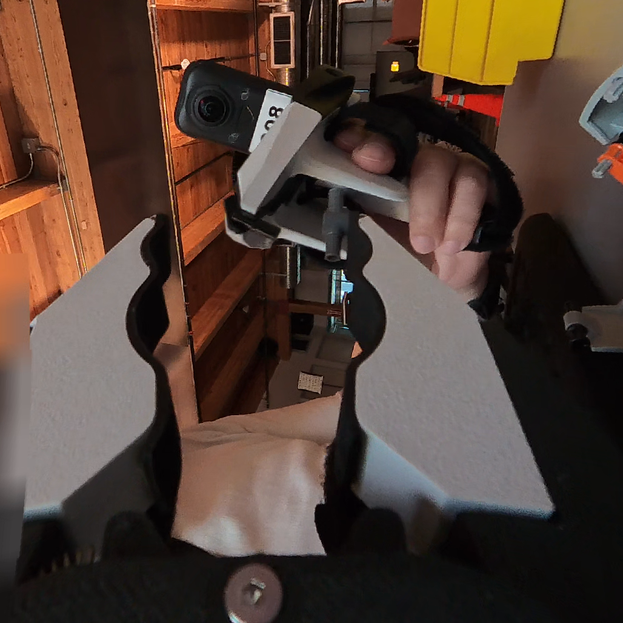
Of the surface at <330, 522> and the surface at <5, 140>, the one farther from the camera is the surface at <5, 140>.
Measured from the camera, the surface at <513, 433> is 7.7 cm away.
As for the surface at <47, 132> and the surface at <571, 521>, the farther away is the surface at <47, 132>.
